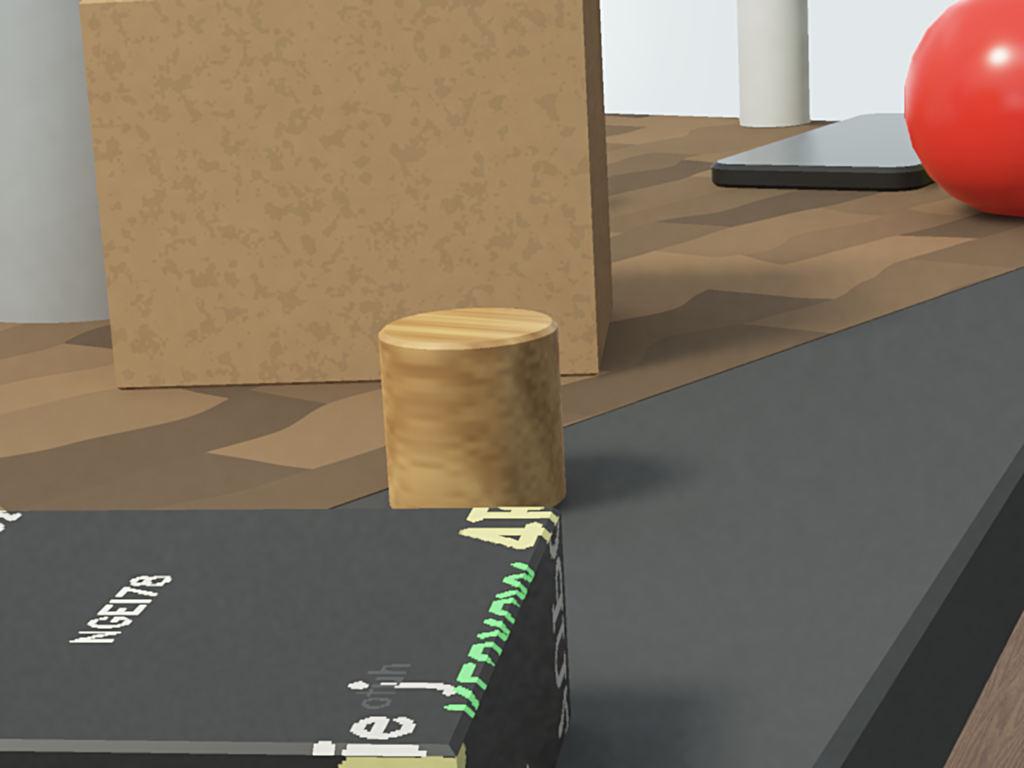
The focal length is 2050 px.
distance from camera to the phone at x=832, y=159 - 70 centimeters
pixel x=186, y=299-the cylinder at x=473, y=409 closer to camera - the cylinder at x=473, y=409
pixel x=940, y=117 compared to pixel x=179, y=365, nearer - pixel x=179, y=365
closer to camera (pixel x=193, y=346 vs pixel x=850, y=160) - pixel x=193, y=346
